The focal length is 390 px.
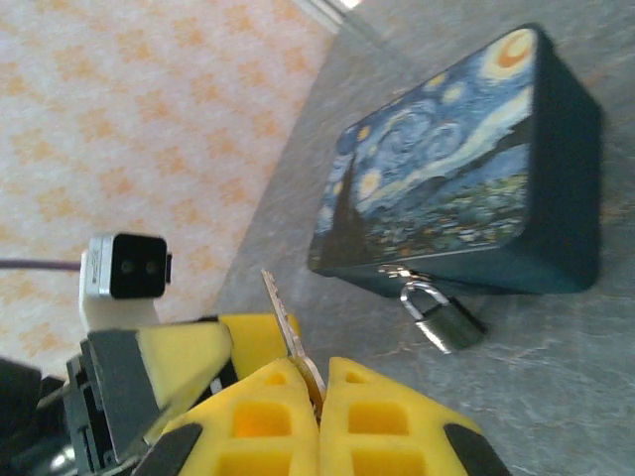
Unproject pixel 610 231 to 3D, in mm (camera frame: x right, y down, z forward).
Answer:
(151, -2, 200)

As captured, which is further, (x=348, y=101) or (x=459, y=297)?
(x=348, y=101)

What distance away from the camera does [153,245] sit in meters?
0.256

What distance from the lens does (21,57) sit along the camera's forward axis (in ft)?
1.861

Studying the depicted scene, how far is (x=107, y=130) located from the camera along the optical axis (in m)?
0.629

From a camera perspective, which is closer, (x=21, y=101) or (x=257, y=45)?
(x=21, y=101)

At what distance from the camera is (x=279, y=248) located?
537 millimetres

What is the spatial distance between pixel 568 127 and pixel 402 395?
7.20 inches

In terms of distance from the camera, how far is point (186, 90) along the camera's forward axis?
2.210 ft

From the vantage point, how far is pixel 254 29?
2.330ft

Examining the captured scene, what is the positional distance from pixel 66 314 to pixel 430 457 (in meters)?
0.738

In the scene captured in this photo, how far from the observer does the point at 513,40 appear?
205 mm

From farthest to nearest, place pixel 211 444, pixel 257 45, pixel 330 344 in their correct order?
pixel 257 45 > pixel 330 344 > pixel 211 444

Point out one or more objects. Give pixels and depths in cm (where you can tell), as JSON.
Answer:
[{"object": "padlock", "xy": [446, 317], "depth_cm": 23.2}, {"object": "key", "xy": [289, 332]}]

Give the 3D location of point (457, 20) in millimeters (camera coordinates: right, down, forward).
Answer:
(140, -221, 395)

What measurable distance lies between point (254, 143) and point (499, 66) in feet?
1.924

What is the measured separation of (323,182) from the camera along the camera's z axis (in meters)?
0.500

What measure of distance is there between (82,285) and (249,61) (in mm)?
595
